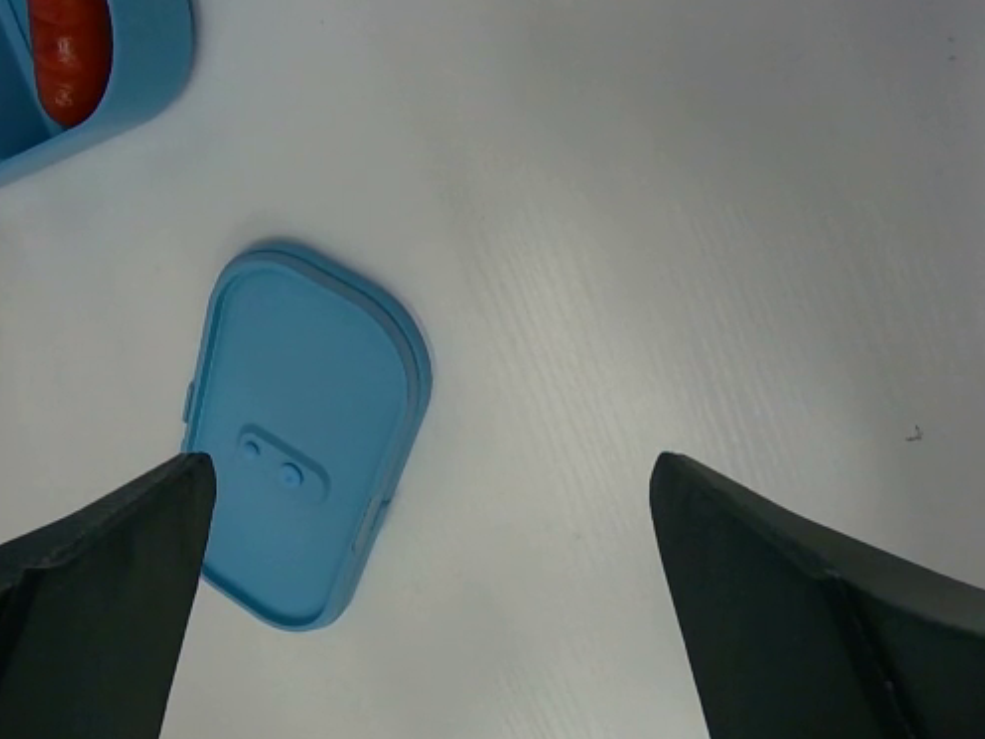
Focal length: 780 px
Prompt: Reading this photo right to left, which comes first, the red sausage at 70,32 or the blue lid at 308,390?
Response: The blue lid

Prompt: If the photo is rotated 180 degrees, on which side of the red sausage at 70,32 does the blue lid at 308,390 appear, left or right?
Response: Left

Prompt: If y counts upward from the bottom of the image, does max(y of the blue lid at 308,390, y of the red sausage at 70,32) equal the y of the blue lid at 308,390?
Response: No

